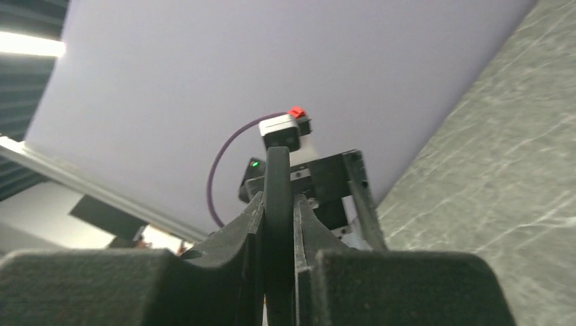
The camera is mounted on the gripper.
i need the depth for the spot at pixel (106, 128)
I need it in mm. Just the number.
737

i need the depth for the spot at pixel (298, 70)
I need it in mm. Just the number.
720

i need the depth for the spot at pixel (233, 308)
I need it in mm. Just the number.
61

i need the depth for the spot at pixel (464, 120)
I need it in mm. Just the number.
673

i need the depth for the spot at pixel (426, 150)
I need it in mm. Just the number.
740

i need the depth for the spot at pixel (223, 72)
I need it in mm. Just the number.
710

